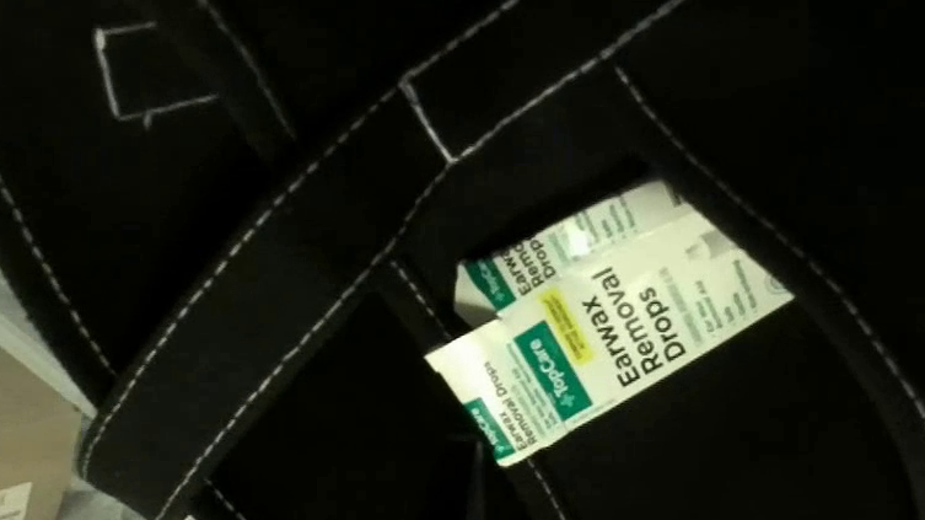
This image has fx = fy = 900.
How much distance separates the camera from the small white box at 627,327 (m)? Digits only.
0.250
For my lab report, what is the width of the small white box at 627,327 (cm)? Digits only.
4.1
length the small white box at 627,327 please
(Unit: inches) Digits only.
3.5
